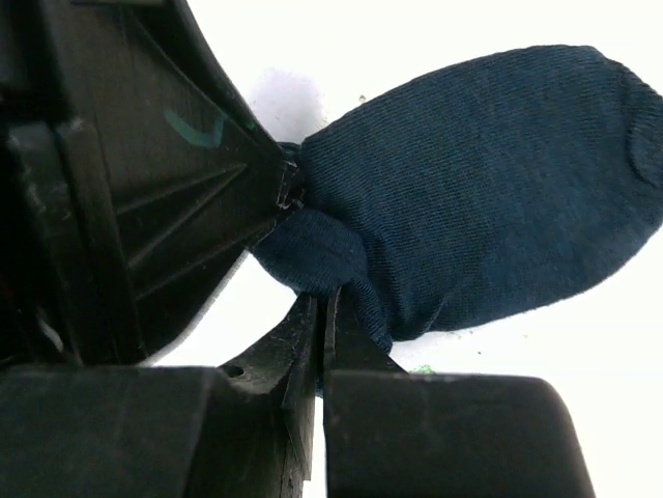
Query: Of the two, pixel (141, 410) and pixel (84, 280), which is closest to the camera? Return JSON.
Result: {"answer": "pixel (141, 410)"}
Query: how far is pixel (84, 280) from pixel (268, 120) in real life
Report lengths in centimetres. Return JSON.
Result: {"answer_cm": 9.8}
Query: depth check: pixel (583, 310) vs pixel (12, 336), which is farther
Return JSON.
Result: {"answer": "pixel (583, 310)"}
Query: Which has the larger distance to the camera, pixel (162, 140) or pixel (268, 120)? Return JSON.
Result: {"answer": "pixel (268, 120)"}
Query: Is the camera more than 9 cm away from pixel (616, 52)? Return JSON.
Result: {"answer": true}
